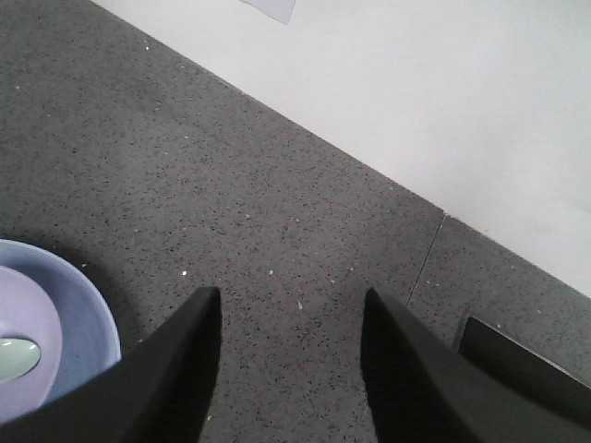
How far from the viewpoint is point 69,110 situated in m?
0.485

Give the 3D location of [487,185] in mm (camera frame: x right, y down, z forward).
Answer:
(190, -20, 477)

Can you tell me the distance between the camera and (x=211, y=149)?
0.503 metres

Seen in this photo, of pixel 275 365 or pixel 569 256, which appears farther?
pixel 569 256

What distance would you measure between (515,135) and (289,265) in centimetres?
24.0

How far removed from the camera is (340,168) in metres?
0.532

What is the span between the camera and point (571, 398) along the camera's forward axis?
446 mm

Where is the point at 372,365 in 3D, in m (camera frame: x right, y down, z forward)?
(0.017, 0.038, 0.110)

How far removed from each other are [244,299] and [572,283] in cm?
36.0

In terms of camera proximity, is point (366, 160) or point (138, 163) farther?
point (366, 160)

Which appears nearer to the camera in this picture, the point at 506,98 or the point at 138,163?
the point at 506,98

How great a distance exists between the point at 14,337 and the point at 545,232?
49.2 cm

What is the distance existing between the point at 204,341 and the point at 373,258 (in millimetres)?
393

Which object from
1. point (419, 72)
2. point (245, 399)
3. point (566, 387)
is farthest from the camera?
point (566, 387)

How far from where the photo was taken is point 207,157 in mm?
496

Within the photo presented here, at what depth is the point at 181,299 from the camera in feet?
1.340

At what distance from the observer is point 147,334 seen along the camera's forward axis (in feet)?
1.268

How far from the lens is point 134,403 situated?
0.219 feet

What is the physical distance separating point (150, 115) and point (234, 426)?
0.327 meters

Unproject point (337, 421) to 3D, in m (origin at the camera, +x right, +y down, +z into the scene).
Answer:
(0.030, 0.181, 0.389)

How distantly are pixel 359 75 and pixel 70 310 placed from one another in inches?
13.09

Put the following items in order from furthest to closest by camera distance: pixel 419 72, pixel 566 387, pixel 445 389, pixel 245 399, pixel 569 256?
pixel 569 256 → pixel 566 387 → pixel 419 72 → pixel 245 399 → pixel 445 389

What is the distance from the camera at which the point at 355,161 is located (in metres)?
0.543
